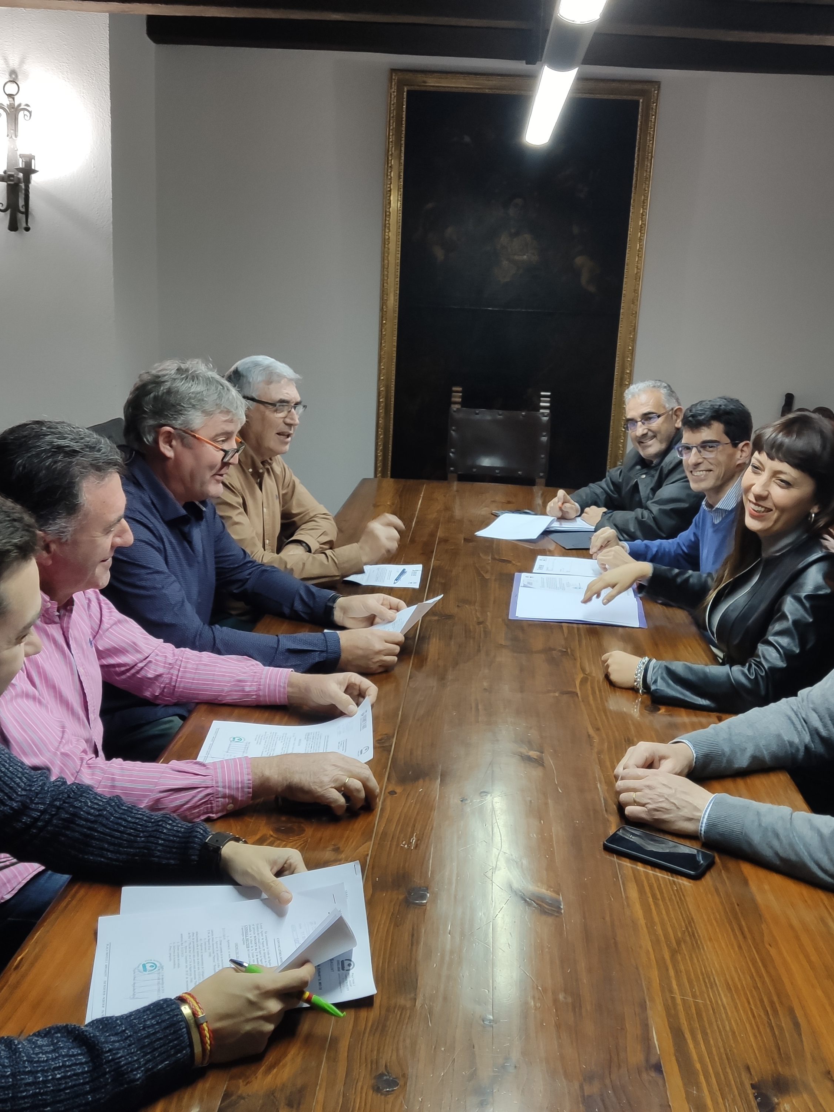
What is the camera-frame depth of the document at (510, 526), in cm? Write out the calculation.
Edge pixels: (476, 533), (553, 518)
Real span across the view ≈ 26.3 cm
Span in pixels = √((553 − 476)² + (533 − 518)²) = 78 px
Focal length ≈ 1160 px
Distance = focal length × real span / span in pixels = 1160 × 26.3 / 78 = 391.1 cm
